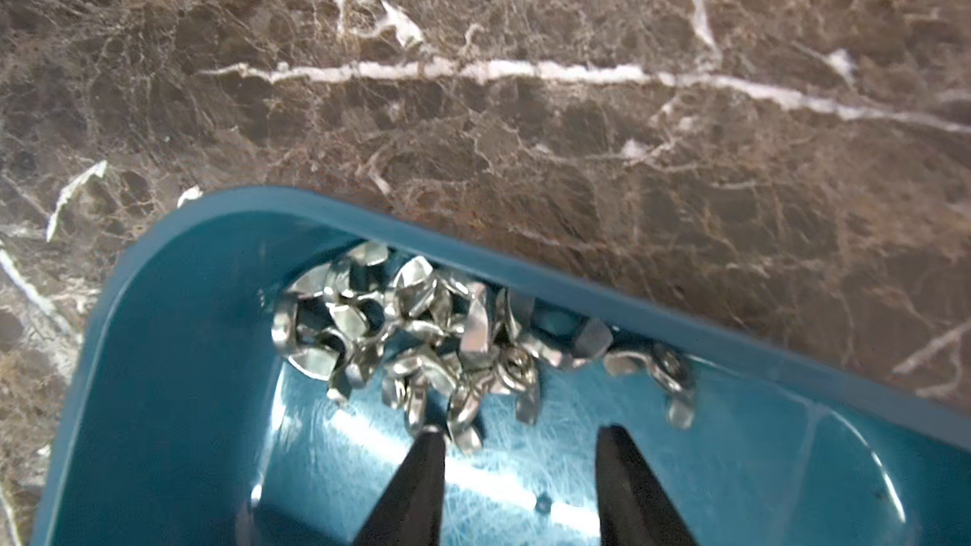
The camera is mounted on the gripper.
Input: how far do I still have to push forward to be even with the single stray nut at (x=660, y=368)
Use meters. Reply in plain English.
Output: Moving straight along its axis, the tool tip reaches the level of the single stray nut at (x=660, y=368) after 0.043 m.
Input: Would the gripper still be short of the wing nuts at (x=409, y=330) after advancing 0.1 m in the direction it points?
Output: No
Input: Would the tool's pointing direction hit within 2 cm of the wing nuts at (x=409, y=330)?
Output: No
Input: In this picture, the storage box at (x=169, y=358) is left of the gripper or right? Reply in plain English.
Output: The storage box at (x=169, y=358) is positioned to the gripper's left.
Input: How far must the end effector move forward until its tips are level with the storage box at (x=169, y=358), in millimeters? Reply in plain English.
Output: The approach depth from the fingertips to the storage box at (x=169, y=358) is about 26 mm.
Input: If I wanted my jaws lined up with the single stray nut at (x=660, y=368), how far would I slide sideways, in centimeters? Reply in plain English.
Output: The lateral offset of the single stray nut at (x=660, y=368) from the gripper fingertips is 4.8 cm right.
